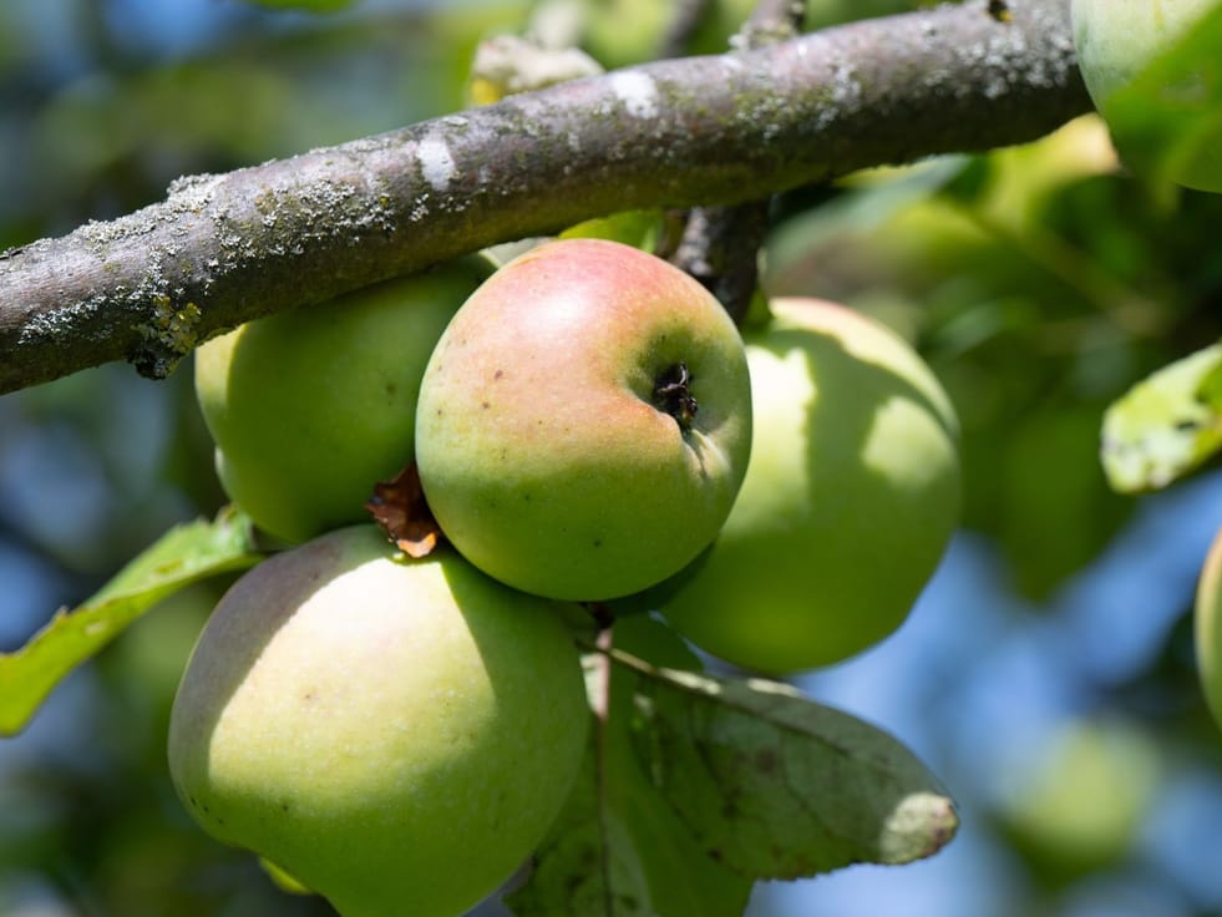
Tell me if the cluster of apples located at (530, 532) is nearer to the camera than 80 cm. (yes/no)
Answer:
Yes
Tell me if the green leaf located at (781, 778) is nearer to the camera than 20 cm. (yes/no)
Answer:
No
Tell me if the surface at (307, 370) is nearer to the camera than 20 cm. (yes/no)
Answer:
No
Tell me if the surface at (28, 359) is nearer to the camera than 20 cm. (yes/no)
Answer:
No
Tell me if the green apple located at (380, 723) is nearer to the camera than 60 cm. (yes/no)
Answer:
Yes
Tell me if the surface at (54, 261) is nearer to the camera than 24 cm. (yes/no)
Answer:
No
